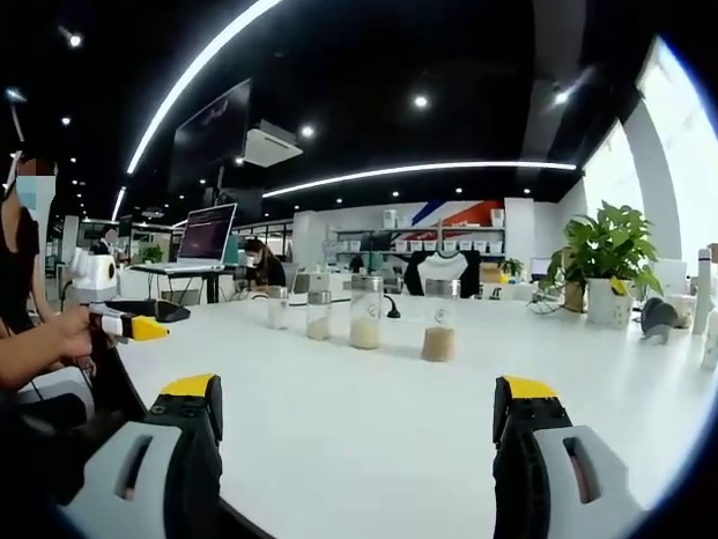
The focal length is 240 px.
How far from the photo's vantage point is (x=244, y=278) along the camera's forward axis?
2418 millimetres

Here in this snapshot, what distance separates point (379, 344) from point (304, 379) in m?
0.171

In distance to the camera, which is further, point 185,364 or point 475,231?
point 475,231

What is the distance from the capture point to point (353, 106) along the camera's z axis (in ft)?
9.026

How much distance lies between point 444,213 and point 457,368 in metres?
5.501

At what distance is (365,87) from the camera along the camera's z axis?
2343mm

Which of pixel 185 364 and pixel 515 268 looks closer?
pixel 185 364

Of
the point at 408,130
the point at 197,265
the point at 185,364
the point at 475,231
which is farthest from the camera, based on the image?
the point at 475,231

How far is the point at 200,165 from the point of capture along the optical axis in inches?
29.99

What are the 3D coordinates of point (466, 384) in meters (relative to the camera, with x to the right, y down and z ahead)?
(0.131, 0.140, 0.253)

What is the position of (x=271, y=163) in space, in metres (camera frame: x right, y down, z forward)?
(-1.404, -1.695, 3.474)

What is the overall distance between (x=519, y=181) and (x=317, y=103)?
432.3 cm

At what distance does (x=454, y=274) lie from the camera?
1.229 metres

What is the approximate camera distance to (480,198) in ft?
15.906

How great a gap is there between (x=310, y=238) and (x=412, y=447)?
6265 millimetres

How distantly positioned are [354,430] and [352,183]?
18.508ft

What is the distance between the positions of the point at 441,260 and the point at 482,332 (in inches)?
35.32

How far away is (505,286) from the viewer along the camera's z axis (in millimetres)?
2459

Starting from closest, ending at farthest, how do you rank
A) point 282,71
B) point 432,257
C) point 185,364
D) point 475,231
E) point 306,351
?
point 185,364
point 306,351
point 432,257
point 282,71
point 475,231

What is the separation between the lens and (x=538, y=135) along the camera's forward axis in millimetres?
2537

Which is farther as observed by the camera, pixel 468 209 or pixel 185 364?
pixel 468 209

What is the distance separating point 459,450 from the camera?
0.137 m

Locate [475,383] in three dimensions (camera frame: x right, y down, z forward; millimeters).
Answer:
(143, 139, 251)
